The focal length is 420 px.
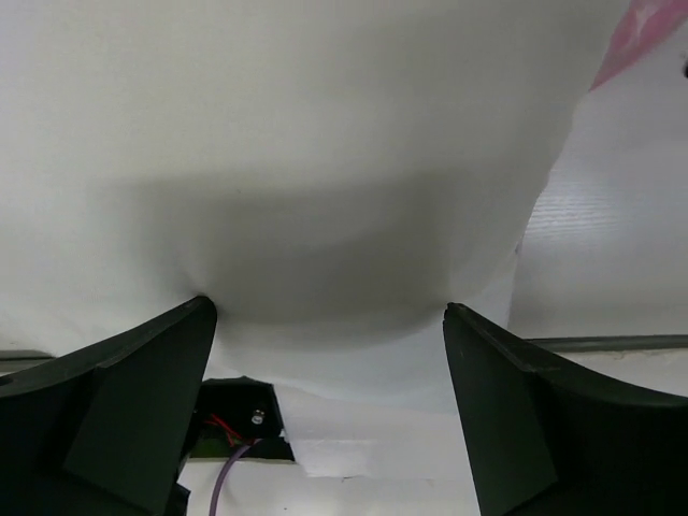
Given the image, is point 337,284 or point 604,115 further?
point 604,115

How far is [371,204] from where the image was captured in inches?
5.24

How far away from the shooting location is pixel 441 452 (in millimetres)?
384

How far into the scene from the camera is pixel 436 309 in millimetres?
163

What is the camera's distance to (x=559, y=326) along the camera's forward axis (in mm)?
317

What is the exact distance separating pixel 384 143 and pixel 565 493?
0.314ft

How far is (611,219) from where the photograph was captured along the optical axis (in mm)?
277

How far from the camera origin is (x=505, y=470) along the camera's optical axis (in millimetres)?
93

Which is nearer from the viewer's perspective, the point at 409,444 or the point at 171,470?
the point at 171,470

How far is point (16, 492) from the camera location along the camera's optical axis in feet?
0.209

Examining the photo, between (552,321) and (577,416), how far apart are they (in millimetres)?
279

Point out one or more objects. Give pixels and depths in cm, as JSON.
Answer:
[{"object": "white pillow", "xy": [324, 161], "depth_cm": 12.5}]

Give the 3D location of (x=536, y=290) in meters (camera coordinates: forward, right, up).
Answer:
(0.305, 0.138, -0.022)

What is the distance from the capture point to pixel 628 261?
289 millimetres

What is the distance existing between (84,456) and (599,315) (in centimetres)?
33.3

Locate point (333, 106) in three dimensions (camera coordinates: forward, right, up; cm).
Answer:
(11.9, -0.4, 4.4)

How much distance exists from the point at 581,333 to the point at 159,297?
0.301 m
